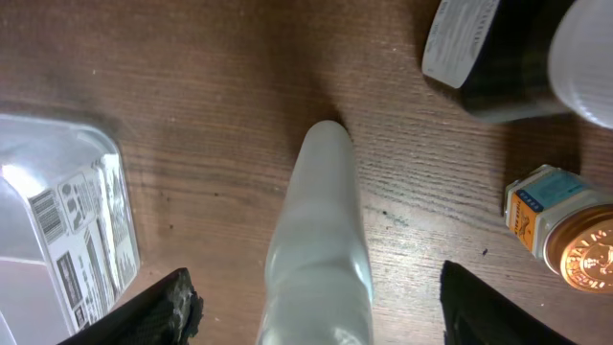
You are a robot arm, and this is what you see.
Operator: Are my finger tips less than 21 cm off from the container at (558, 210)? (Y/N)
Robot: Y
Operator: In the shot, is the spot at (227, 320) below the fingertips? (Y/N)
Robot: Y.
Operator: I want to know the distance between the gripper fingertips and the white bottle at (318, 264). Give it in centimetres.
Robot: The gap is 2 cm.
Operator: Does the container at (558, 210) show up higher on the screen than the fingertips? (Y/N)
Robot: Y.
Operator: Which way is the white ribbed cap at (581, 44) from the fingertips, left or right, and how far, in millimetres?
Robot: That's 51 mm right.
